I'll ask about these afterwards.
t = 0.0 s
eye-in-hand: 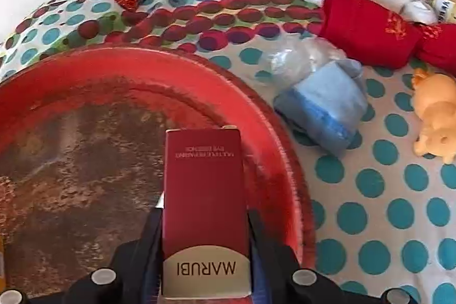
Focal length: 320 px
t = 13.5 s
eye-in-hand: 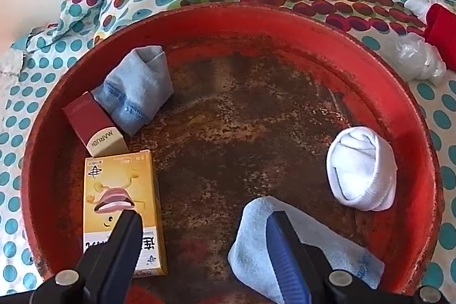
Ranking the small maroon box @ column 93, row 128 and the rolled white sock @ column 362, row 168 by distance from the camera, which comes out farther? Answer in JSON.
{"answer": "small maroon box"}
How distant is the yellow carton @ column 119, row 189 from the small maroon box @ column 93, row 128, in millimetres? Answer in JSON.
{"answer_mm": 60}
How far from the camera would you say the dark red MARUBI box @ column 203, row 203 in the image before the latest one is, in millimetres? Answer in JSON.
{"answer_mm": 105}
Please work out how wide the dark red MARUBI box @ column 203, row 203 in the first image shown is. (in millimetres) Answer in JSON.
{"answer_mm": 29}
